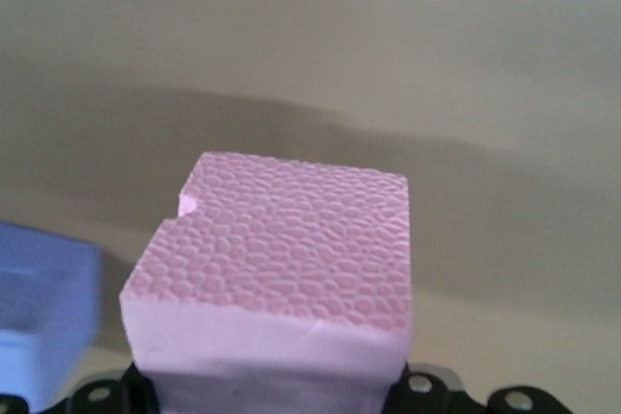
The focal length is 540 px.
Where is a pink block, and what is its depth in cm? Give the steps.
Position in the image: (268, 297)
Opposite edges: (122, 310), (410, 310)
Size in the image = 410 - 122 = 288 px
Physical size ≈ 5.9 cm
Depth = focal length × physical size / size in the image = 540 × 5.9 / 288 = 11.1 cm
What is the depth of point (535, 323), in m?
0.25
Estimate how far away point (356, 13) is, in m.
0.19
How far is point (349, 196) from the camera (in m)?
0.14
